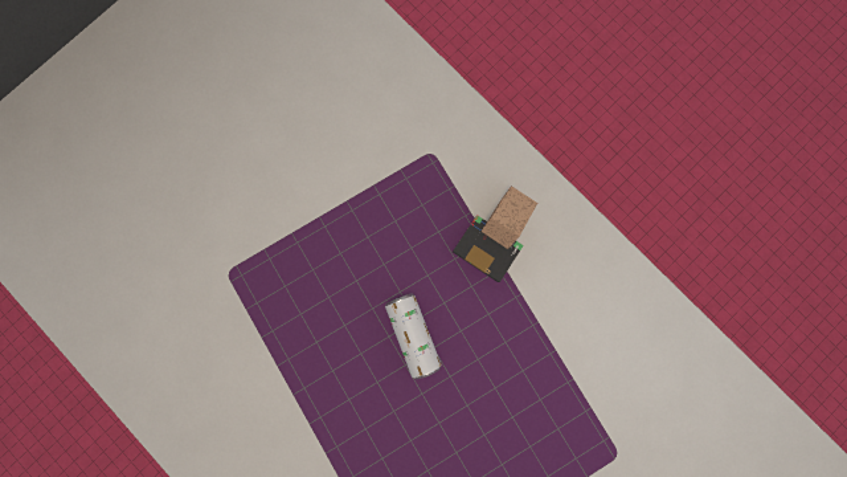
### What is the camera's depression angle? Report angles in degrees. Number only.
84

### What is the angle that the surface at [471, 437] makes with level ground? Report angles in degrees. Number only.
0

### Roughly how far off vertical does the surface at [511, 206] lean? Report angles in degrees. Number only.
62

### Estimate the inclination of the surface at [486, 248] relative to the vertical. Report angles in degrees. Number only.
90

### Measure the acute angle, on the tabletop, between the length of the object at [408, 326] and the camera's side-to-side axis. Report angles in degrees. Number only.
69

